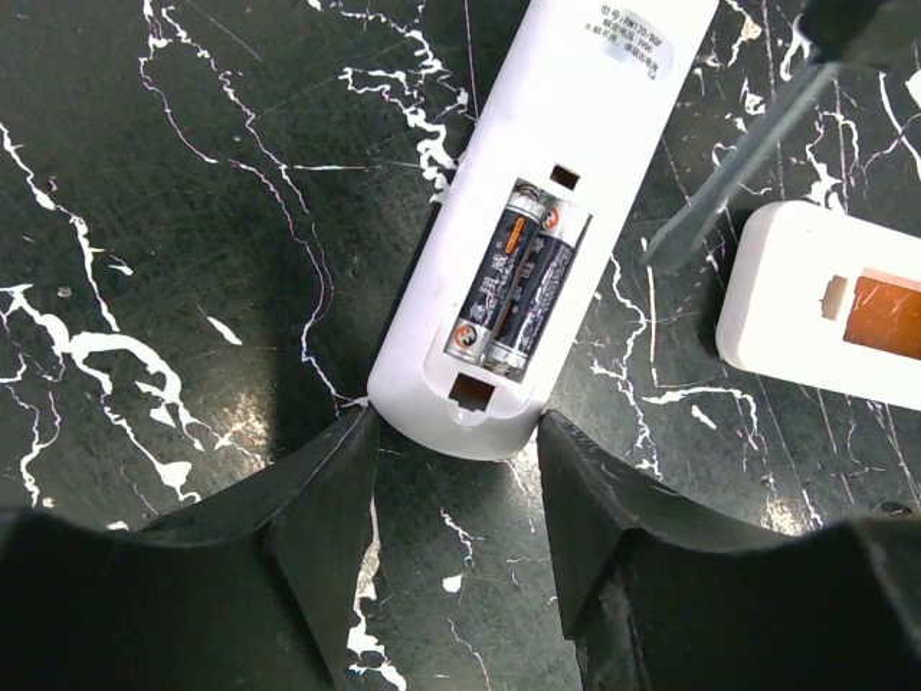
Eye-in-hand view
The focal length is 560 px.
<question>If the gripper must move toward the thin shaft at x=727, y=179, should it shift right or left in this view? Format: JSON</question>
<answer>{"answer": "right"}</answer>
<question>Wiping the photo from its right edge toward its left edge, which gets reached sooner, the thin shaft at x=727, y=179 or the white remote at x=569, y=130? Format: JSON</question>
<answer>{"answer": "the thin shaft"}</answer>
